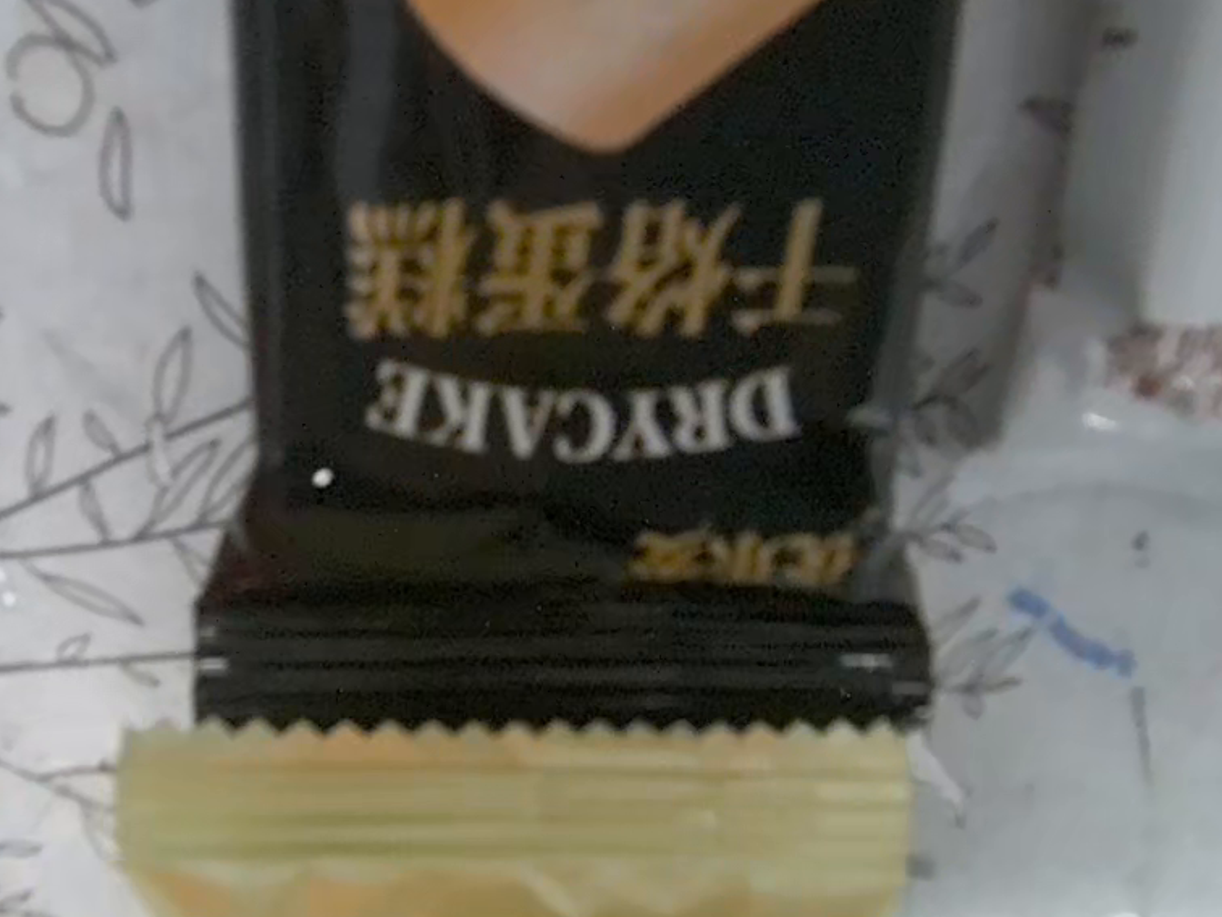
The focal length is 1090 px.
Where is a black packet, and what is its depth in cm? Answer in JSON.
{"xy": [576, 340], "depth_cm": 6.8}
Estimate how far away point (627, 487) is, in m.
0.071
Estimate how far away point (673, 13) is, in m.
0.062
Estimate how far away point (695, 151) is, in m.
0.064
